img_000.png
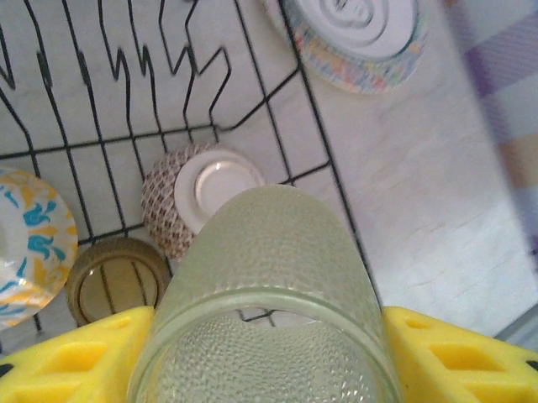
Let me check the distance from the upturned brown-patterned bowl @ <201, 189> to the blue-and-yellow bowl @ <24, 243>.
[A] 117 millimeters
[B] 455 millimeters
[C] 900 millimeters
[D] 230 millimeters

[A]

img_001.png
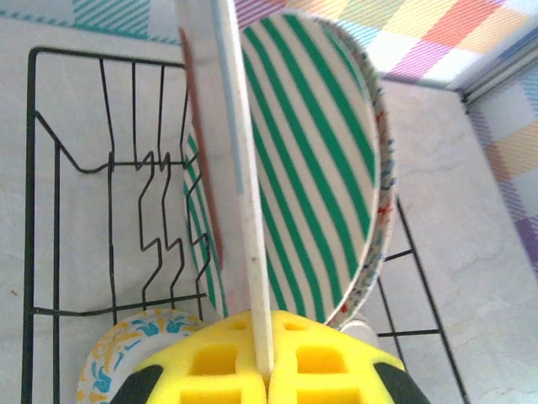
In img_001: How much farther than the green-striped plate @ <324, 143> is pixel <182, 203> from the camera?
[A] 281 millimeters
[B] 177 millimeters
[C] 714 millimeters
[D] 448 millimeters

[B]

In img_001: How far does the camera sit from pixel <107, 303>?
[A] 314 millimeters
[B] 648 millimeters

[A]

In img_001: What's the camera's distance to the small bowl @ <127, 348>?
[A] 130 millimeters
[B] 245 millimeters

[B]

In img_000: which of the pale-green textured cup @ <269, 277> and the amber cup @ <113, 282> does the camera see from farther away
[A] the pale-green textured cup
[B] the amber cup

[B]

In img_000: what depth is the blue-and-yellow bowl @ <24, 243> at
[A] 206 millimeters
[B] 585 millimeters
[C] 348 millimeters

[A]

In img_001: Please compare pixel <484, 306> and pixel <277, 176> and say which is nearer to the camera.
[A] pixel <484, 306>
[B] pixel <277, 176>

[B]

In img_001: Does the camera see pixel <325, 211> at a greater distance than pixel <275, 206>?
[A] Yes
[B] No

[B]

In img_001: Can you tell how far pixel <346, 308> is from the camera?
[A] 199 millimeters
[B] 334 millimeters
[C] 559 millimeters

[A]

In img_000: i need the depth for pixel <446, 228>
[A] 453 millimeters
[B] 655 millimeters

[A]

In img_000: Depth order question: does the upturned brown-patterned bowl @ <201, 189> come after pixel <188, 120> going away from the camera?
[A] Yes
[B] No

[B]

